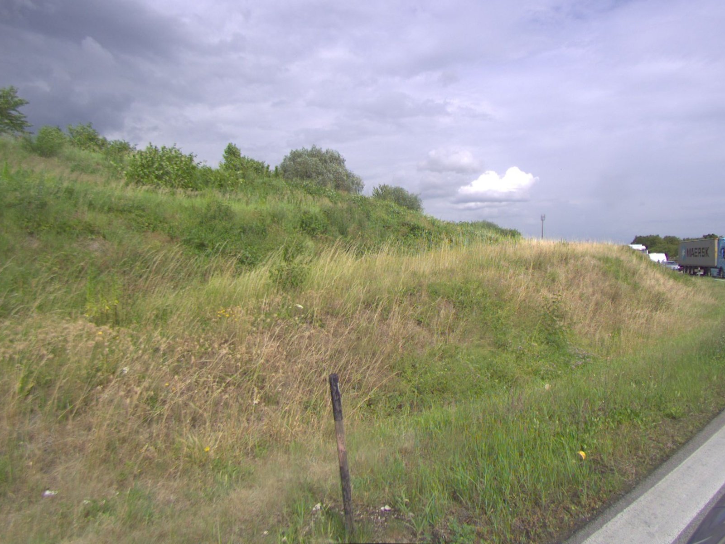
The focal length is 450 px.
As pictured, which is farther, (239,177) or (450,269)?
(239,177)

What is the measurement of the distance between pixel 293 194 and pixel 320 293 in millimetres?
14800

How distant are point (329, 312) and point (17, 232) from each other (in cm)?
698

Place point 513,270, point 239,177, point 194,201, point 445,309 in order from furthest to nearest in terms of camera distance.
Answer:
point 239,177, point 194,201, point 513,270, point 445,309

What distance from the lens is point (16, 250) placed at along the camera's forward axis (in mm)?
8719

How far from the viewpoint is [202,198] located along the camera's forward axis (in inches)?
591

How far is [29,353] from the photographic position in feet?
15.4

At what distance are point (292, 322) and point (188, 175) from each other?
17057 mm

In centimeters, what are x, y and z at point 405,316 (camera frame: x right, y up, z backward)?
(75, -74, -776)

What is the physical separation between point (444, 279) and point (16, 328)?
711 centimetres

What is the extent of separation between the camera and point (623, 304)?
13.3 metres

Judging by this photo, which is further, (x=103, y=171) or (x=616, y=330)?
(x=103, y=171)

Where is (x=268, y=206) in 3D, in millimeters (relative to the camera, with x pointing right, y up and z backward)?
(-3426, 2301, -16566)

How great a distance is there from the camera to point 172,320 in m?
5.96

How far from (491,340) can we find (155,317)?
5.62m

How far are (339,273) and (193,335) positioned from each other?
4.33 metres

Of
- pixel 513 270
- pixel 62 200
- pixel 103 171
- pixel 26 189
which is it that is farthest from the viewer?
pixel 103 171

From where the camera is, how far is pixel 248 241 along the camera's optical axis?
12510 millimetres

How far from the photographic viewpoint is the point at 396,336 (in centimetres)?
708

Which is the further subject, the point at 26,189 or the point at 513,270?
the point at 513,270

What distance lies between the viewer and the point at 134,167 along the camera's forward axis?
1634 cm

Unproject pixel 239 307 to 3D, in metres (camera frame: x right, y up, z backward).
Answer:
(-1.70, -0.47, -6.30)

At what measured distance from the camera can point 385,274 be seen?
363 inches
